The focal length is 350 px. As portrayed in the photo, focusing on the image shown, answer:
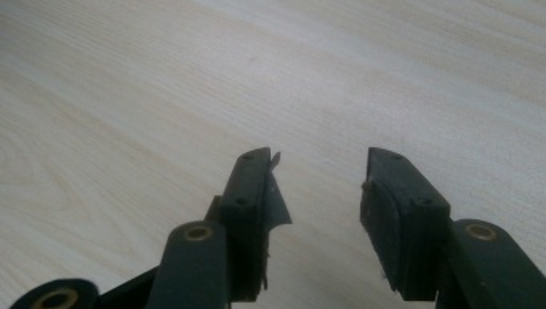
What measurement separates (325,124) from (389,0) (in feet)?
0.23

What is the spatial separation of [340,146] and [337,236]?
0.04 meters

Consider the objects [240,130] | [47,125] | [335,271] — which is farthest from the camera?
[47,125]

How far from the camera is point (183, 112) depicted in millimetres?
185

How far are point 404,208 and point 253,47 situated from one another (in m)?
0.13

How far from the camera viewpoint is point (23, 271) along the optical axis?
0.19 m

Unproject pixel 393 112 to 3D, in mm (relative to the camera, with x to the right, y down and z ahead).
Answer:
(55, -19, 155)

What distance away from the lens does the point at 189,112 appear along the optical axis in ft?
0.60

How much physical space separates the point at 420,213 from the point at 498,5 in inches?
5.30

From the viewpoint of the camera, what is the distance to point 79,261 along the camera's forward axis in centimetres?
18.4

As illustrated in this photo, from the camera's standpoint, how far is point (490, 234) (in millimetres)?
67

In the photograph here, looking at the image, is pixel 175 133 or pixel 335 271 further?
pixel 175 133

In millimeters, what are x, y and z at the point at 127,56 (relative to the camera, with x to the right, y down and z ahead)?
(-83, -56, 202)

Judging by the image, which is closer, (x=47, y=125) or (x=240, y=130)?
(x=240, y=130)

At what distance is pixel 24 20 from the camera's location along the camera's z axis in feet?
0.75

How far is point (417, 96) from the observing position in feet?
0.51

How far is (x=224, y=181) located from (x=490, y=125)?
122 millimetres

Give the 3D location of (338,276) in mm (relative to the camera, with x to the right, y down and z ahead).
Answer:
(28, 52, 149)

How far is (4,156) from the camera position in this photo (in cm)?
21.2

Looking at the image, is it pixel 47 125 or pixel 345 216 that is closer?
pixel 345 216

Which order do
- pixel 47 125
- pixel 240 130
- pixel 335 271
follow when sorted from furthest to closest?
pixel 47 125 > pixel 240 130 > pixel 335 271

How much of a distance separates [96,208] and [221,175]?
0.238 ft

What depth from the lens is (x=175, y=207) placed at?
0.18 m
